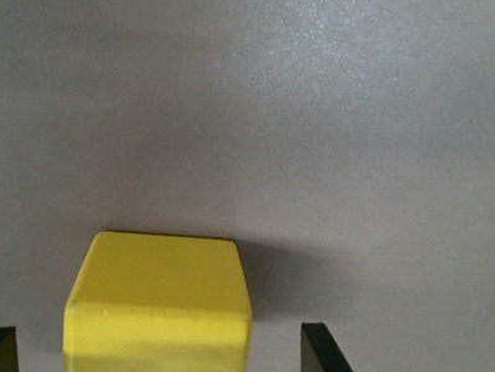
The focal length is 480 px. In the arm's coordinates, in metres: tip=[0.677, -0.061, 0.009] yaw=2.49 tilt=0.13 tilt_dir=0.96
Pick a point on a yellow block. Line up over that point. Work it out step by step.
Yellow block: at (156, 356)
Where the gripper would land: (159, 333)
Gap right in the image ≈ 0.001 m
Gap up in the image ≈ 0.016 m (measured in the arm's xy plane; from this camera angle, the point appears below the landing spot)
Image right, in the arm's axes = (cos(yaw), sin(yaw)) = (cos(2.49), sin(2.49)) = (-0.795, 0.606)
Image up, in the arm's axes = (-sin(yaw), cos(yaw)) = (-0.606, -0.795)
Move = gap right × image right + gap up × image up = 0.001 × (-0.795, 0.606) + 0.016 × (-0.606, -0.795) = (-0.010, -0.012) m
Goal = tip + move = (0.677, -0.061) + (-0.010, -0.012) = (0.667, -0.073) m
Distance to move = √((-0.010)² + (-0.012)²) = 0.016 m
Lined up before moving (within 0.02 m)? 0.016 < 0.02, so yes
